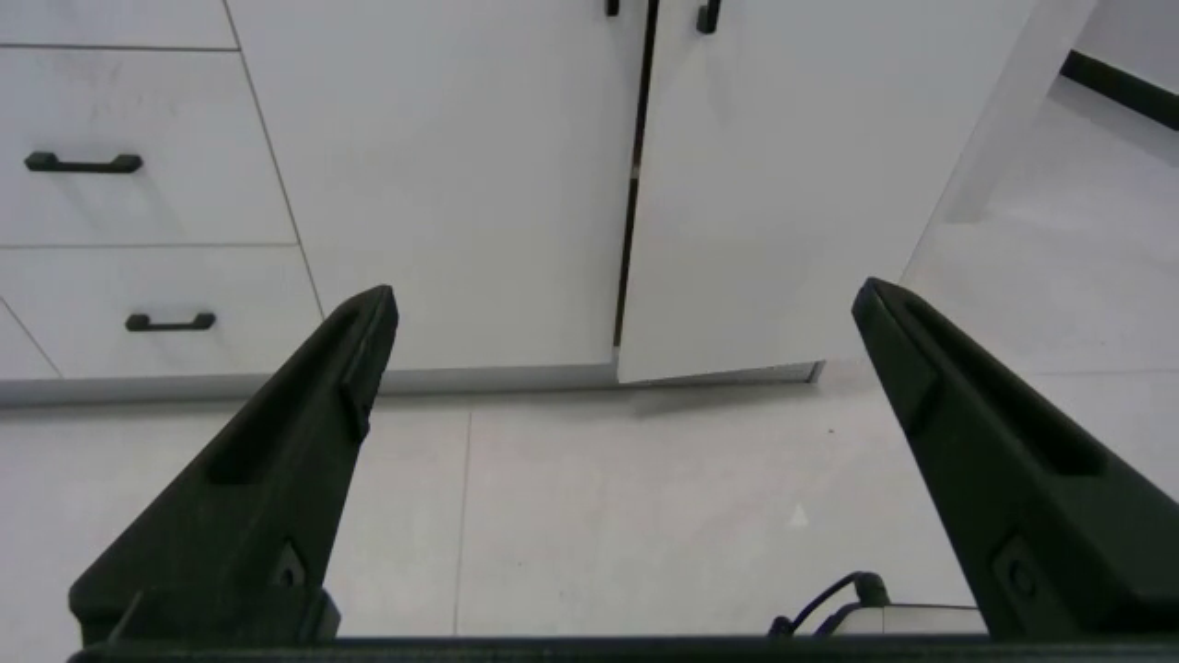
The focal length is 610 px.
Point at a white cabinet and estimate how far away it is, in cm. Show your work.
Location: (461, 166)
Opposite edges: (286, 185), (627, 185)
Apparent span = 627 - 286 = 341 px
Actual span: about 37.1 cm
Depth = focal length * actual span / apparent span = 610 * 37.1 / 341 = 66.4 cm
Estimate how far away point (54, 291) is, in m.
0.73
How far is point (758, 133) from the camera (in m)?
0.65
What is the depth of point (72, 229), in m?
0.68
